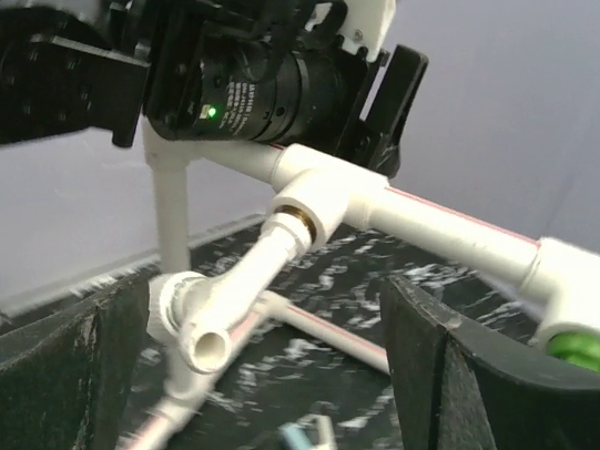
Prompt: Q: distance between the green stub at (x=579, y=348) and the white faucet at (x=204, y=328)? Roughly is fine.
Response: Just about 16 cm.

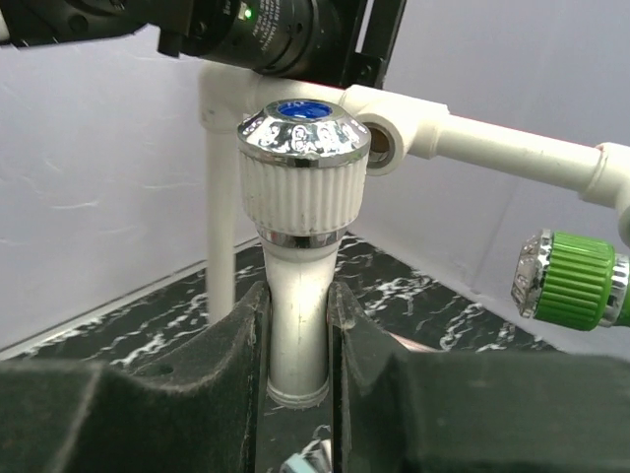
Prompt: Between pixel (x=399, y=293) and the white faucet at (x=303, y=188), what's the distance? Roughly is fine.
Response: Estimated: 65 cm.

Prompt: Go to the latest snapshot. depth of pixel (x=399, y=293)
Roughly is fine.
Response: 73 cm, roughly.

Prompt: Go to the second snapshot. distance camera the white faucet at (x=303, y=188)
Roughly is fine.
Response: I'd say 11 cm.

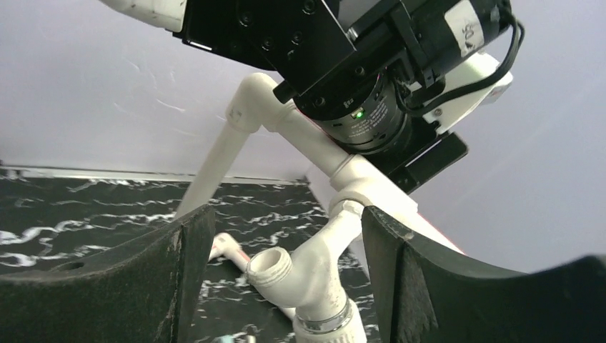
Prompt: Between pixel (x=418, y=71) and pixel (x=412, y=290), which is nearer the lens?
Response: Pixel (x=412, y=290) is closest.

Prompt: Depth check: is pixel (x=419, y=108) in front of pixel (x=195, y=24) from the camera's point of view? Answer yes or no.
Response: no

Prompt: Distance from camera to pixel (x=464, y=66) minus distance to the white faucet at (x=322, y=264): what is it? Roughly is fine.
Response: Just about 8 cm.

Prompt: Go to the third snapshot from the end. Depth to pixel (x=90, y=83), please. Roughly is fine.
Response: I'd say 20 cm.

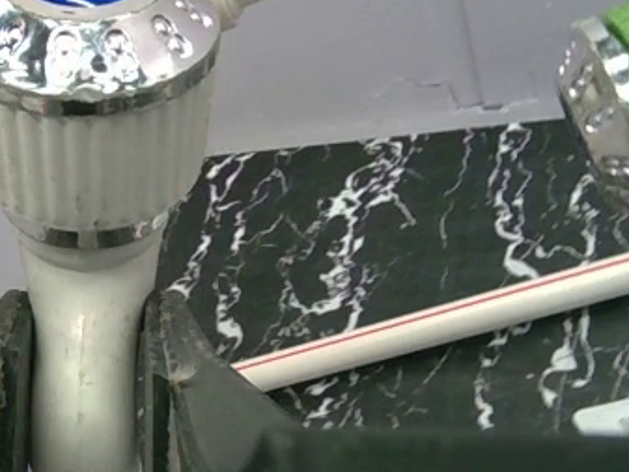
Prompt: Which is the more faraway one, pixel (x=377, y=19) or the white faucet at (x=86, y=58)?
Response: Looks like pixel (x=377, y=19).

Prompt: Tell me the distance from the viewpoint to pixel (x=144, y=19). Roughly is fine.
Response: Around 11 cm.

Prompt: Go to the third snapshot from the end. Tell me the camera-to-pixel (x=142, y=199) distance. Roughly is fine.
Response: Maybe 66 cm.

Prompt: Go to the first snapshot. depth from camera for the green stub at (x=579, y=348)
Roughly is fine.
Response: 20 cm or so.

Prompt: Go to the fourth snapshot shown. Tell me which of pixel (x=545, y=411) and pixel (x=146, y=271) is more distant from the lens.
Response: I'd go with pixel (x=545, y=411).

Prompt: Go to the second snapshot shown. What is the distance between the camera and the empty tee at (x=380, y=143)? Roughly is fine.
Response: About 24 cm.

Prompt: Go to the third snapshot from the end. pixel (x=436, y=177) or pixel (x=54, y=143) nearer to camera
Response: It's pixel (x=54, y=143).

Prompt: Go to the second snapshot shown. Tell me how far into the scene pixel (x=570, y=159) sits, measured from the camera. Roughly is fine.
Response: It's about 21 cm away.

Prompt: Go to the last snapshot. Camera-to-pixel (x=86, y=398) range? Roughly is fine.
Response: Roughly 12 cm from the viewpoint.

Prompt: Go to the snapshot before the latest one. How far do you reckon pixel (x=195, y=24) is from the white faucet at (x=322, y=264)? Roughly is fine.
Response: Estimated: 12 cm.

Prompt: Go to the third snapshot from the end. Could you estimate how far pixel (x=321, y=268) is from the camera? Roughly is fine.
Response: I'd estimate 13 cm.

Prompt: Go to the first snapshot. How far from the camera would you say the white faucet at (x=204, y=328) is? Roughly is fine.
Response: The depth is 21 cm.

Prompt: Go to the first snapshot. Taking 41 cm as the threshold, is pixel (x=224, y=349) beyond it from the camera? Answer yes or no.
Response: no

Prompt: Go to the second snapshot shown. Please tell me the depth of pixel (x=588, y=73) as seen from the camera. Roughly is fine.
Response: Pixel (x=588, y=73) sits about 54 cm away.

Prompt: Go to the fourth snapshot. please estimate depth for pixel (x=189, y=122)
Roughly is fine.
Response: Around 11 cm.

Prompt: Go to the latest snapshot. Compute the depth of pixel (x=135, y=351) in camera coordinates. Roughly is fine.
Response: Looks like 13 cm.

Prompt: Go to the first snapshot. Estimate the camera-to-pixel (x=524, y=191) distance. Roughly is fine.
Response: About 73 cm.

